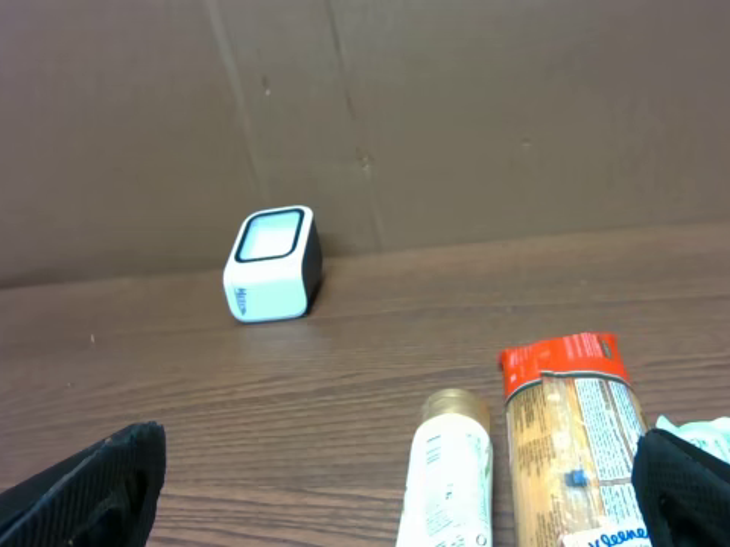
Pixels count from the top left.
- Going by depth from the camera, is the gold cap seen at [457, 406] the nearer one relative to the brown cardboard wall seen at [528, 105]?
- yes
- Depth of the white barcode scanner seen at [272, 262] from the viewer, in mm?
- 537 mm
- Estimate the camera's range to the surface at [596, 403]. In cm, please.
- 28.4 cm
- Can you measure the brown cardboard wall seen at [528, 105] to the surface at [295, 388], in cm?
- 39.2 cm
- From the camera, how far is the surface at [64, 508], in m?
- 0.072 m
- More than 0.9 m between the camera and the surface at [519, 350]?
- no
